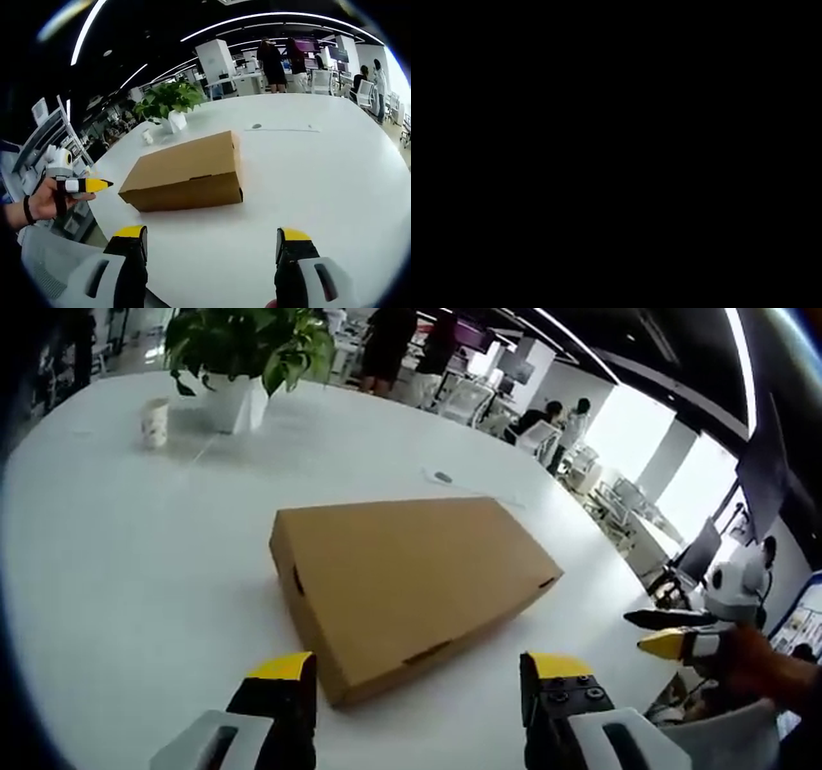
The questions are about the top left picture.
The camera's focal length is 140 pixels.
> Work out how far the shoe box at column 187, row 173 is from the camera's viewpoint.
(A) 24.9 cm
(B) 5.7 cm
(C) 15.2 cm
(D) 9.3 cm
(A) 24.9 cm
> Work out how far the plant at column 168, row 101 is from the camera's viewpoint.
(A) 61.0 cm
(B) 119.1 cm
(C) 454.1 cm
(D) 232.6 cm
(A) 61.0 cm
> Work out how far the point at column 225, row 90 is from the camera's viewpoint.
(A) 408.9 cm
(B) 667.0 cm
(A) 408.9 cm
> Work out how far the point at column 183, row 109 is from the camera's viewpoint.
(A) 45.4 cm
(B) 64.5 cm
(B) 64.5 cm
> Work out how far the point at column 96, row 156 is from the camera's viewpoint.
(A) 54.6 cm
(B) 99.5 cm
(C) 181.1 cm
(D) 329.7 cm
(C) 181.1 cm
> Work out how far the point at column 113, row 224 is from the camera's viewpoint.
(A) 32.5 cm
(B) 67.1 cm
(A) 32.5 cm
